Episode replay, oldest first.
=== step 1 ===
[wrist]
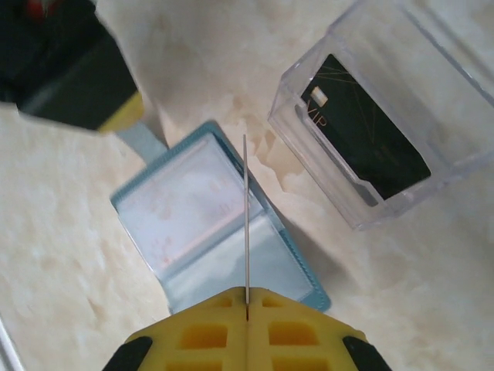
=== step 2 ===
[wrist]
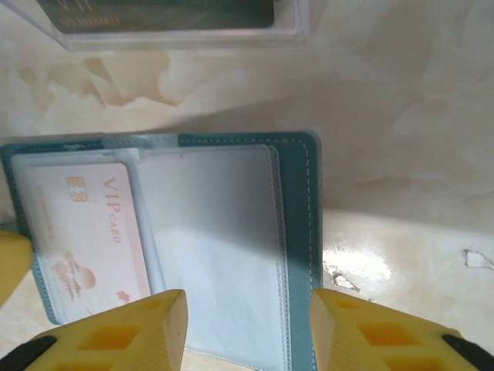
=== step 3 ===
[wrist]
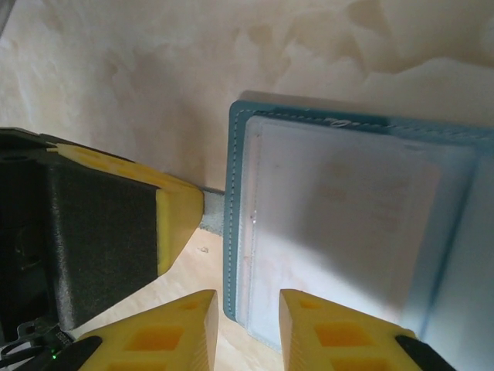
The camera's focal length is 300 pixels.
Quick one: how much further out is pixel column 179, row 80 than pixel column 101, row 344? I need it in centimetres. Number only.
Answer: 7.6
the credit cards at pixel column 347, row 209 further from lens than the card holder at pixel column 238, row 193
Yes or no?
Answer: no
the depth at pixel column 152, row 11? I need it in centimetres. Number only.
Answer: 13.6
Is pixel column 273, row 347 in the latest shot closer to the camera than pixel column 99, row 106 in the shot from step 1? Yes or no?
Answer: yes
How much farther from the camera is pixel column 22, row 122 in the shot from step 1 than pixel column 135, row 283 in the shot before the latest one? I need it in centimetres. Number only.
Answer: 12.5
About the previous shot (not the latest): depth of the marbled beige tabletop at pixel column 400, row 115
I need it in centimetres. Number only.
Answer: 11.1
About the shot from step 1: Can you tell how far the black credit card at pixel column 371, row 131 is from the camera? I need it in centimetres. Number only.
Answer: 16.7
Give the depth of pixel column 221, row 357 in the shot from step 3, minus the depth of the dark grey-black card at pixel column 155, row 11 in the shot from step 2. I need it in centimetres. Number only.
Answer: 6.3
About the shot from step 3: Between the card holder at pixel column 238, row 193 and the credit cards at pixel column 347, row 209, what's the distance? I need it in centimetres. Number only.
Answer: 4.6
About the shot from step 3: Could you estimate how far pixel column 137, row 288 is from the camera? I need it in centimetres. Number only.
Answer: 11.4
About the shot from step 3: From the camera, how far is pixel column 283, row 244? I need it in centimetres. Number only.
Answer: 11.6
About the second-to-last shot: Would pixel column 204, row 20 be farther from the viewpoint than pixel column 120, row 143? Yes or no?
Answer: no
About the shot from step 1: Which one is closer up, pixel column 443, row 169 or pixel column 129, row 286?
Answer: pixel column 443, row 169
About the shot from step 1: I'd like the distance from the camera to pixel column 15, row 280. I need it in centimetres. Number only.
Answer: 26.1
